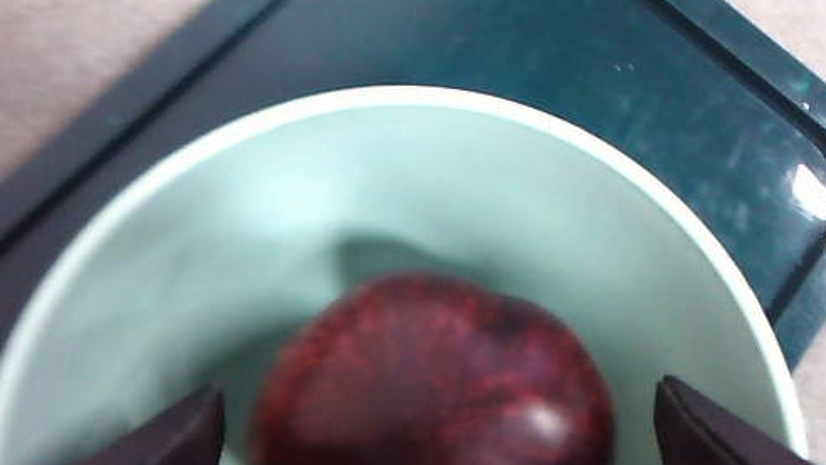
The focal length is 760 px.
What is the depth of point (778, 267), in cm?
19.1
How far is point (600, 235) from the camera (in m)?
0.14
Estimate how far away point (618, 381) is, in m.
0.15
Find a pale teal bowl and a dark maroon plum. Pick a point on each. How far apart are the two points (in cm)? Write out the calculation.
Pale teal bowl: pixel (193, 267), depth: about 13.8 cm
Dark maroon plum: pixel (430, 445), depth: about 10.8 cm
Gap in the image plane: about 4.9 cm
Depth gap = 13.8 - 10.8 = 3.0 cm
Total distance = sqrt(gap in the image plane^2 + depth gap^2) = sqrt(4.9^2 + 3.0^2) = 5.7 cm
